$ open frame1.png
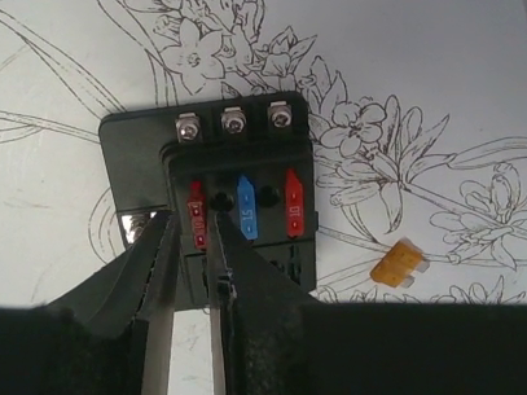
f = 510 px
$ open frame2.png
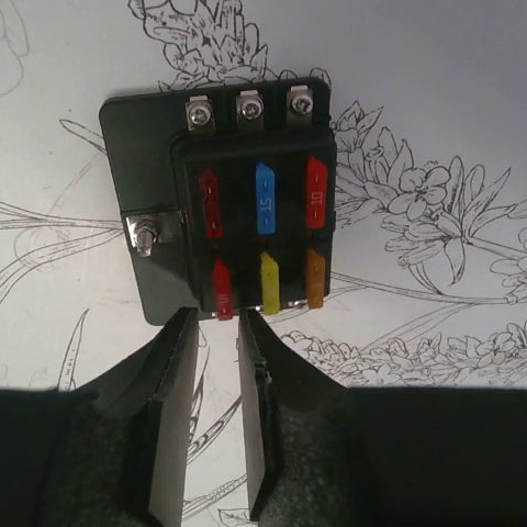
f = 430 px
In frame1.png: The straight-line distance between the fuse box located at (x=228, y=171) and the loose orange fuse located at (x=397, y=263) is 8.8 cm.
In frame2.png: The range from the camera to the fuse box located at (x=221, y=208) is 13.0 cm.
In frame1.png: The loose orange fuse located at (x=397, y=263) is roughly 2.0 cm across.
